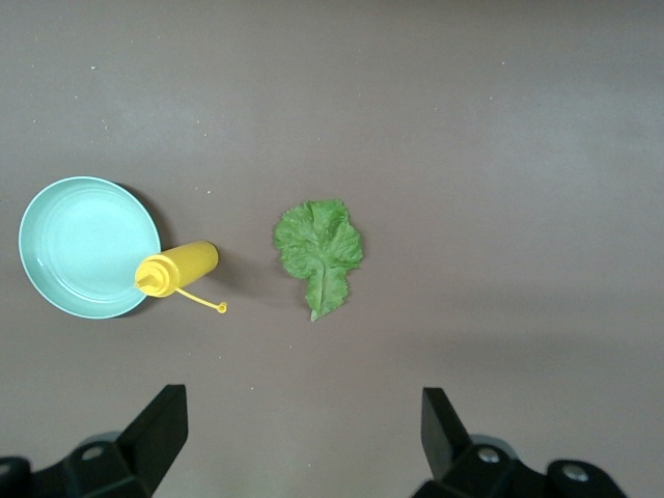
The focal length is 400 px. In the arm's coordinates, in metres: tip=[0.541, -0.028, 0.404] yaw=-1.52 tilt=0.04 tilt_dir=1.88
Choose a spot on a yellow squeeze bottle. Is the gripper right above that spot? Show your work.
Yellow squeeze bottle: pixel (178, 268)
Spot straight below the gripper: (334, 258)
Offset right in the picture ≈ -0.170 m
Offset up in the picture ≈ 0.007 m (measured in the arm's xy plane; from this camera angle, the point appears below the landing spot)
Picture right, in the arm's axes = (cos(yaw), sin(yaw)) = (cos(-1.52), sin(-1.52)) = (0.051, -0.999)
Picture up, in the arm's axes = (-sin(yaw), cos(yaw)) = (0.999, 0.051)
Move = offset right * picture right + offset up * picture up = -0.170 * (0.051, -0.999) + 0.007 * (0.999, 0.051) = (-0.002, 0.170) m
Goal = tip + move = (0.541, -0.028) + (-0.002, 0.170) = (0.539, 0.142) m
Length of the move = sqrt((-0.002)^2 + 0.170^2) = 0.170 m
Lined up (within 0.02 m)? 0.170 >= 0.02, so no
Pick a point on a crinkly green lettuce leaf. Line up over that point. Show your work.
Crinkly green lettuce leaf: pixel (320, 251)
Spot straight below the gripper: (334, 258)
Offset right in the picture ≈ -0.020 m
Offset up in the picture ≈ 0.010 m
Picture right, in the arm's axes = (cos(yaw), sin(yaw)) = (cos(-1.52), sin(-1.52)) = (0.051, -0.999)
Picture up, in the arm's axes = (-sin(yaw), cos(yaw)) = (0.999, 0.051)
Move = offset right * picture right + offset up * picture up = -0.020 * (0.051, -0.999) + 0.010 * (0.999, 0.051) = (0.009, 0.020) m
Goal = tip + move = (0.541, -0.028) + (0.009, 0.020) = (0.550, -0.008) m
Length of the move = sqrt(0.009^2 + 0.020^2) = 0.022 m
Lined up to begin with (within 0.02 m)? 0.022 >= 0.02, so no
